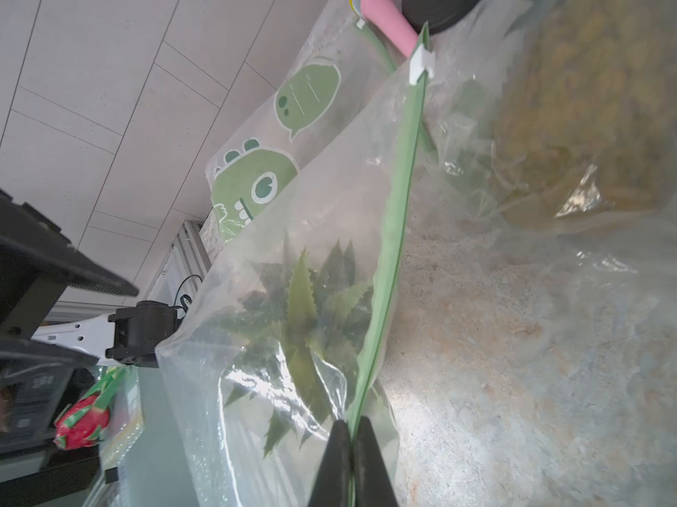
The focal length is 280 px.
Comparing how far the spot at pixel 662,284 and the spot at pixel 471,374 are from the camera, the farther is the spot at pixel 471,374.
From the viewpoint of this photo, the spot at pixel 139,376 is 711 mm away.
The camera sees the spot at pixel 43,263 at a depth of 186 mm.
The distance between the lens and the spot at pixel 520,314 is 248 mm.
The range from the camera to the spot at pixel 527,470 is 220 mm.
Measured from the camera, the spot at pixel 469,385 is 260 mm away.
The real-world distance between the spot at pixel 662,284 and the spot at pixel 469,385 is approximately 161 mm.
